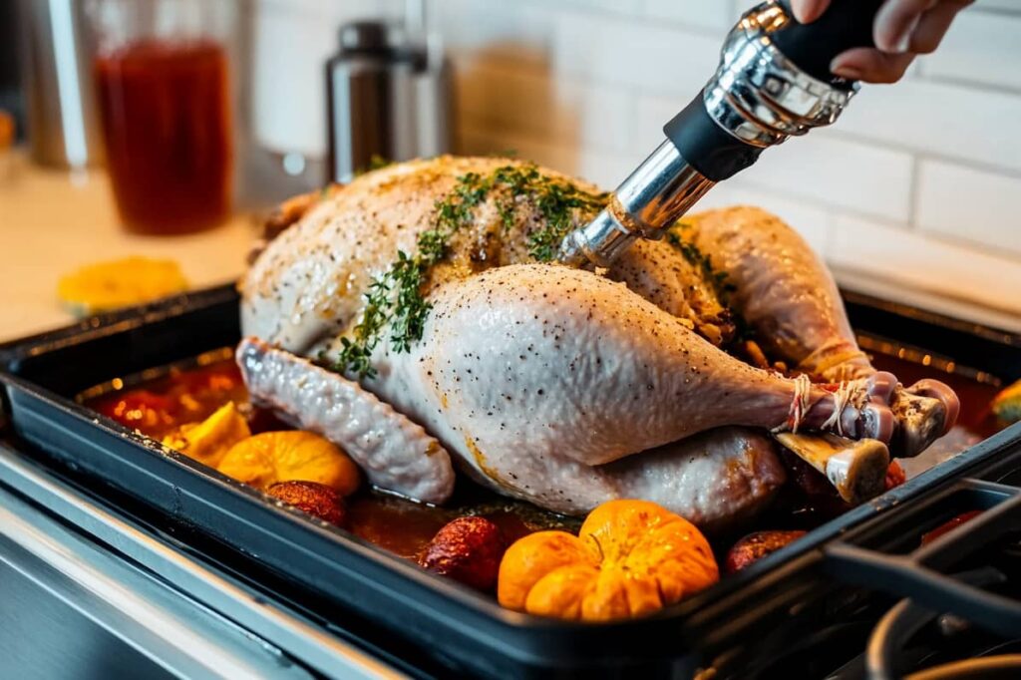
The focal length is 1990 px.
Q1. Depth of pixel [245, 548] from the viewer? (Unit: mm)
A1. Around 953 mm

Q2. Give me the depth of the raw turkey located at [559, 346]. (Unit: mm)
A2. Around 966 mm

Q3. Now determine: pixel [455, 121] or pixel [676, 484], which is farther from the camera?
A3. Pixel [455, 121]

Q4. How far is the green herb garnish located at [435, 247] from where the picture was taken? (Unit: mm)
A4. Around 1075 mm

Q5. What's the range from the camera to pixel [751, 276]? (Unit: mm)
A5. Around 1097 mm

